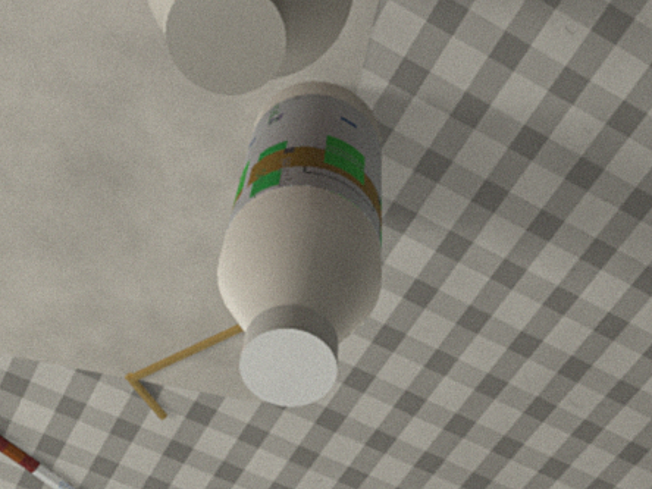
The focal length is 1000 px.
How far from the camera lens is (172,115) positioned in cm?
44.8

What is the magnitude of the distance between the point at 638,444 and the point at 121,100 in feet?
1.054

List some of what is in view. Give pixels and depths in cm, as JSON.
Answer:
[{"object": "pencil", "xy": [30, 463], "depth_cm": 54.9}, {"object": "hex key", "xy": [174, 360], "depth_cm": 51.1}, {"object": "bottle", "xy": [304, 240], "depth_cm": 32.9}]

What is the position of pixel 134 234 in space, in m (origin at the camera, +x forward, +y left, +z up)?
(0.479, 0.090, 0.005)

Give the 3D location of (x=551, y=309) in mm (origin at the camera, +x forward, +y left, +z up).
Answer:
(491, -112, -32)

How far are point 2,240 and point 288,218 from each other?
20.6 centimetres

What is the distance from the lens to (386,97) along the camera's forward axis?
439 millimetres

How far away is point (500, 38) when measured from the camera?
0.424 m

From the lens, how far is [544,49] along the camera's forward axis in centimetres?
42.5

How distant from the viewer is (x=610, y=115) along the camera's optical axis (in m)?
0.438

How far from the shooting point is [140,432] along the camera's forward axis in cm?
54.3

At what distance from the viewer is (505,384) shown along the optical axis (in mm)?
515

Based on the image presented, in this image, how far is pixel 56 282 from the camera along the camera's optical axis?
0.495 metres
